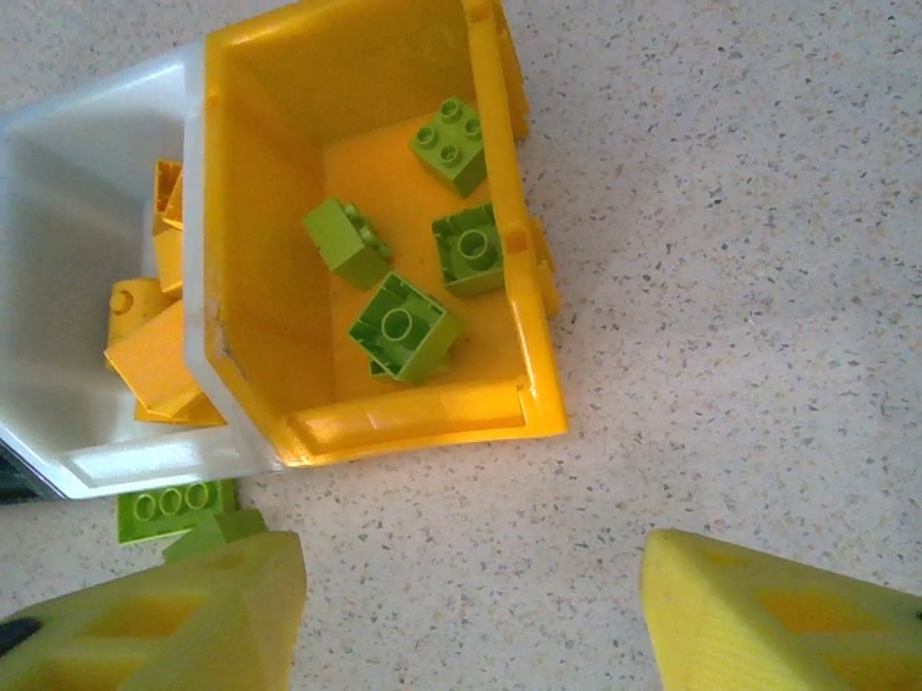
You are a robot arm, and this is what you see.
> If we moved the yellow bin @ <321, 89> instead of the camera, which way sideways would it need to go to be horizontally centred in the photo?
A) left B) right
B)
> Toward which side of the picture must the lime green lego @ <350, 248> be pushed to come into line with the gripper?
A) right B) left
A)
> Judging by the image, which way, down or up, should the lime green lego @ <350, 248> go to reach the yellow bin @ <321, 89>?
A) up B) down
A)
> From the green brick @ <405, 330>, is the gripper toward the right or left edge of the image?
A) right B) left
A)
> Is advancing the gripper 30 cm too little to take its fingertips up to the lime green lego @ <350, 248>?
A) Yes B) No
B)
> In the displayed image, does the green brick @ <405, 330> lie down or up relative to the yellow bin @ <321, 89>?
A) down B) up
A)
